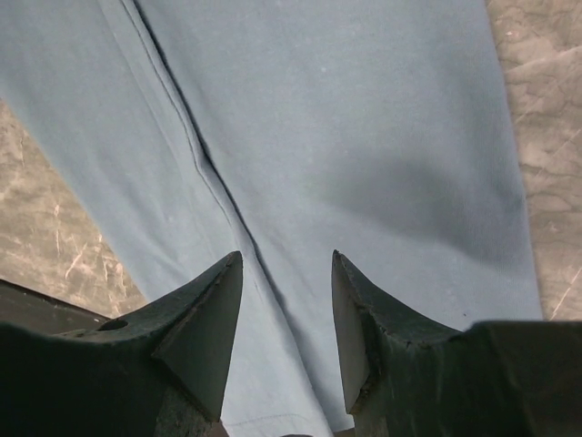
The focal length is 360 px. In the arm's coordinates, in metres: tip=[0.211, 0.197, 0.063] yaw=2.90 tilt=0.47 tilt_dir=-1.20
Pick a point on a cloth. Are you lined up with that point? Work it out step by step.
Cloth: at (284, 132)
Spot straight below the gripper: (316, 207)
Gap right in the picture ≈ -0.017 m
Gap up in the picture ≈ 0.040 m
Picture right, in the arm's axes = (cos(yaw), sin(yaw)) = (cos(2.90), sin(2.90)) = (-0.971, 0.239)
Picture up, in the arm's axes = (-sin(yaw), cos(yaw)) = (-0.239, -0.971)
Move = gap right · picture right + gap up · picture up = -0.017 · (-0.971, 0.239) + 0.040 · (-0.239, -0.971) = (0.007, -0.043) m
Target = tip + move = (0.211, 0.197) + (0.007, -0.043) = (0.218, 0.154) m
Distance to move = √(0.007² + (-0.043)²) = 0.044 m
Lined up (within 0.02 m)? 0.044 ≥ 0.02, so no
